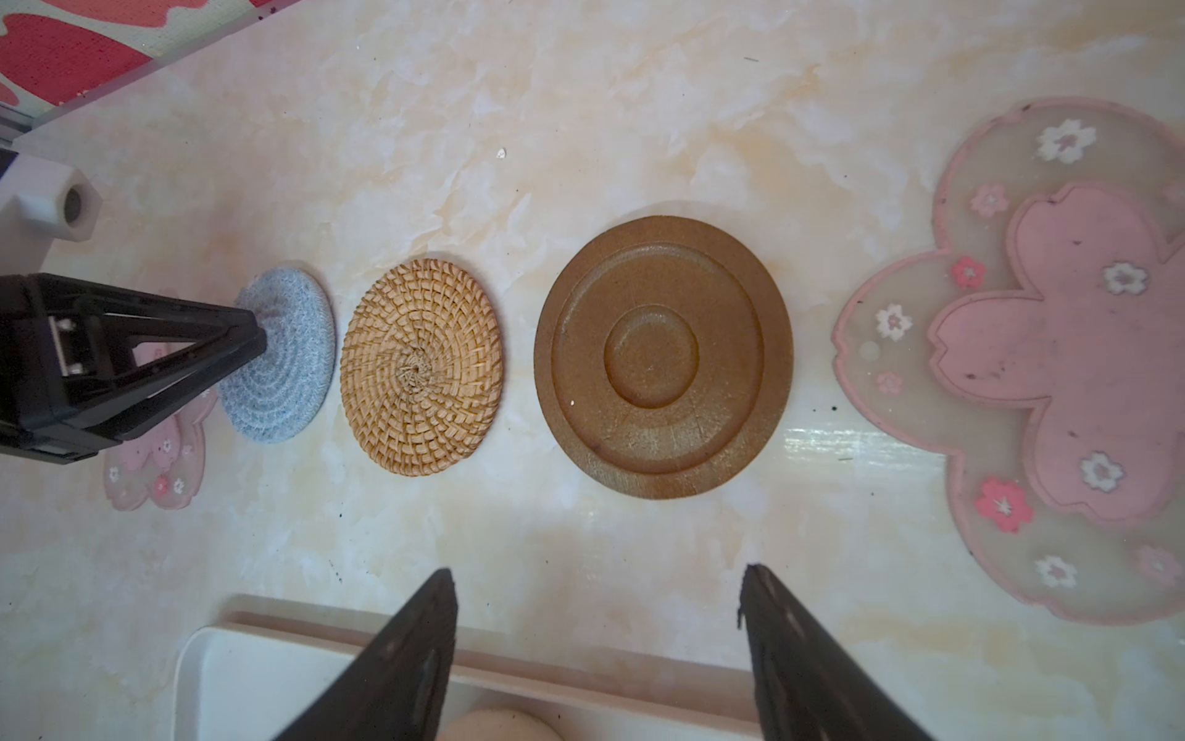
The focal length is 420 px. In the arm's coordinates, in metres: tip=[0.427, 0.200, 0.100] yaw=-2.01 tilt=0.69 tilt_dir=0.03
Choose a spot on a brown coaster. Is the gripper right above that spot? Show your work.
Brown coaster: at (664, 346)
Spot straight below the gripper: (665, 520)
Gap right in the image: about 0.002 m
Gap up in the image: about 0.067 m
Image right, in the arm's axes = (cos(yaw), sin(yaw)) = (cos(-2.01), sin(-2.01)) = (-0.425, -0.905)
Image up, in the arm's axes = (-sin(yaw), cos(yaw)) = (0.905, -0.425)
Move = gap right * image right + gap up * image up = 0.002 * (-0.425, -0.905) + 0.067 * (0.905, -0.425) = (0.060, -0.030) m
New position = tip + move = (0.427, 0.200) + (0.060, -0.030) = (0.487, 0.170) m
Length of the move = sqrt(0.060^2 + (-0.030)^2) = 0.067 m
Lined up (within 0.02 m)? 0.067 >= 0.02, so no
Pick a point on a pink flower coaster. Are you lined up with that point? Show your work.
Pink flower coaster: at (1010, 343)
Spot straight below the gripper: (665, 520)
Gap right in the image: about 0.117 m
Gap up in the image: about 0.063 m
Image right, in the arm's axes = (cos(yaw), sin(yaw)) = (cos(-2.01), sin(-2.01)) = (-0.425, -0.905)
Image up, in the arm's axes = (-sin(yaw), cos(yaw)) = (0.905, -0.425)
Move = gap right * image right + gap up * image up = 0.117 * (-0.425, -0.905) + 0.063 * (0.905, -0.425) = (0.007, -0.133) m
New position = tip + move = (0.427, 0.200) + (0.007, -0.133) = (0.434, 0.067) m
Length of the move = sqrt(0.007^2 + (-0.133)^2) = 0.133 m
Lined up (within 0.02 m)? 0.133 >= 0.02, so no
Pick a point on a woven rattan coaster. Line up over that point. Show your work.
Woven rattan coaster: at (421, 353)
Spot straight below the gripper: (665, 520)
Gap right in the image: about -0.128 m
Gap up in the image: about 0.070 m
Image right, in the arm's axes = (cos(yaw), sin(yaw)) = (cos(-2.01), sin(-2.01)) = (-0.425, -0.905)
Image up, in the arm's axes = (-sin(yaw), cos(yaw)) = (0.905, -0.425)
Move = gap right * image right + gap up * image up = -0.128 * (-0.425, -0.905) + 0.070 * (0.905, -0.425) = (0.118, 0.086) m
New position = tip + move = (0.427, 0.200) + (0.118, 0.086) = (0.545, 0.286) m
Length of the move = sqrt(0.118^2 + 0.086^2) = 0.146 m
Lined up before the move (within 0.02 m)? 0.146 >= 0.02, so no
